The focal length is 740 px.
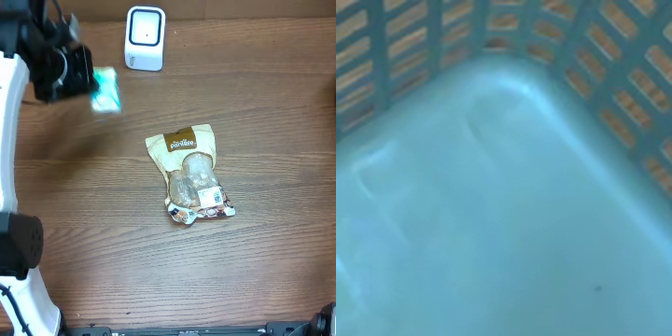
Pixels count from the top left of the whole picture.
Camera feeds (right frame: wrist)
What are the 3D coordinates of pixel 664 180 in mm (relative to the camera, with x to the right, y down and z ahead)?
(87, 5, 441)

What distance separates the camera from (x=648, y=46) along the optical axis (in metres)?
0.38

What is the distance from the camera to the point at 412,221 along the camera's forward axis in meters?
0.43

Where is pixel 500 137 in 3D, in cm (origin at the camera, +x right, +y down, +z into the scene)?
(-0.4, -1.9, 45.0)

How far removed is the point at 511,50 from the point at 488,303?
148mm

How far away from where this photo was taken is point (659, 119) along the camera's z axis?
0.41 metres

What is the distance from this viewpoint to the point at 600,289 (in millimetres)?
434

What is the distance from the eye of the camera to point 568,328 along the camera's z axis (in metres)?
0.43

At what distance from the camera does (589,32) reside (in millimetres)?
406

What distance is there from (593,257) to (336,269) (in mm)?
144

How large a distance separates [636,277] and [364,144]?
17.0cm

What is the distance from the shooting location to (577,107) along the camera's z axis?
45.3 cm

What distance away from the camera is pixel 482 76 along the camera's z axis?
1.496 ft
